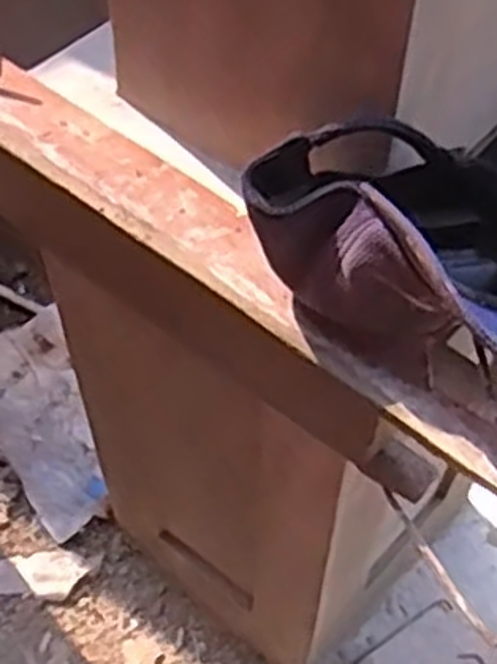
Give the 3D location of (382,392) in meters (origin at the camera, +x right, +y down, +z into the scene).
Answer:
(0.086, 0.040, 0.619)

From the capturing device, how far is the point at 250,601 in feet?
3.836

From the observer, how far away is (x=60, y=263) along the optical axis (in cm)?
89.3

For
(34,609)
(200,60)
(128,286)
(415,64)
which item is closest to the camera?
(415,64)

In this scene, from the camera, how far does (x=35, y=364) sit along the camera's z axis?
4.703 feet

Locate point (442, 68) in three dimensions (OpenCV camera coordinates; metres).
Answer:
(0.121, -0.163, 0.609)

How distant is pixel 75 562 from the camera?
4.290ft

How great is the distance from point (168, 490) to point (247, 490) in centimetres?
18.7

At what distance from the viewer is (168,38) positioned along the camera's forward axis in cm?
71.6

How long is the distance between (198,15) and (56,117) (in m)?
0.145

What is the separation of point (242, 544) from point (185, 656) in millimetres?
265

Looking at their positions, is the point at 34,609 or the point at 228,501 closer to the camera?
the point at 228,501

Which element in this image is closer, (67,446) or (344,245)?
(344,245)

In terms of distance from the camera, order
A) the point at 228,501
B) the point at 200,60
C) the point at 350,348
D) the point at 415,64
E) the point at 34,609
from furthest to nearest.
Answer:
the point at 34,609 → the point at 228,501 → the point at 200,60 → the point at 350,348 → the point at 415,64

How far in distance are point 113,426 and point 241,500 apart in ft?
0.612

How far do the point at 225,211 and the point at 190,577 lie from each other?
683 mm

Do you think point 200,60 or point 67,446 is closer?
point 200,60

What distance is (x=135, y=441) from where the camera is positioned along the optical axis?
1118 mm

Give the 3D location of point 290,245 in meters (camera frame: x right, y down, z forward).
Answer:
(0.026, -0.052, 0.592)

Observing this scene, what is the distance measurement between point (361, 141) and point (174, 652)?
34.18 inches

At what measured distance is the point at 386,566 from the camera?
1288 millimetres

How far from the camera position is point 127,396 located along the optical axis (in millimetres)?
1027

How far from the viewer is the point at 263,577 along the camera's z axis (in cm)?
111.0
